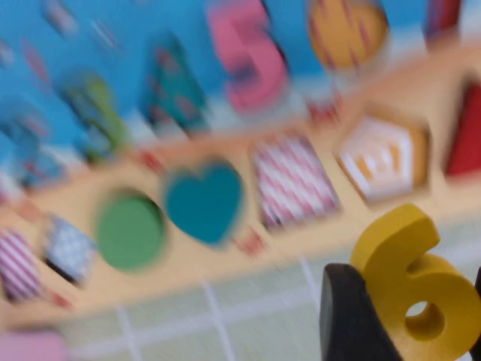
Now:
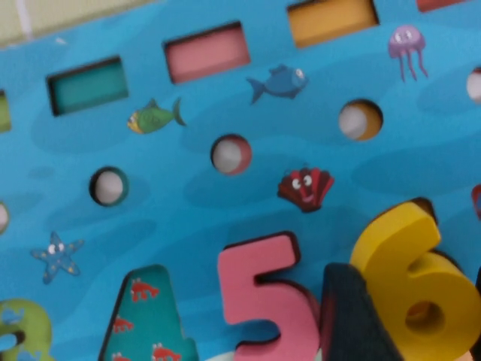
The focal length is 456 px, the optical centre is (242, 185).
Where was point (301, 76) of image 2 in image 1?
out of view
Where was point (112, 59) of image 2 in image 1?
out of view
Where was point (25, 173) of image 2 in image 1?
out of view
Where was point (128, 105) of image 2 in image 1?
out of view
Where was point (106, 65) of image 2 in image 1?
out of view
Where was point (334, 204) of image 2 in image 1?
out of view
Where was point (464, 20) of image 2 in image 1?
out of view
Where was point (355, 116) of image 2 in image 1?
out of view
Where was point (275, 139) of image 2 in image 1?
out of view
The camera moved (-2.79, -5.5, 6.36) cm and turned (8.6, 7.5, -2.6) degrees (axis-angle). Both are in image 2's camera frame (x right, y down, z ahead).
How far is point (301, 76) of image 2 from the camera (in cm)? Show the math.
Same point in image 1: out of view, so can't triangulate
Estimated depth ≈ 13.7 cm
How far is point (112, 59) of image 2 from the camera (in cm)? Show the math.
Same point in image 1: out of view, so can't triangulate
Estimated depth ≈ 14.6 cm
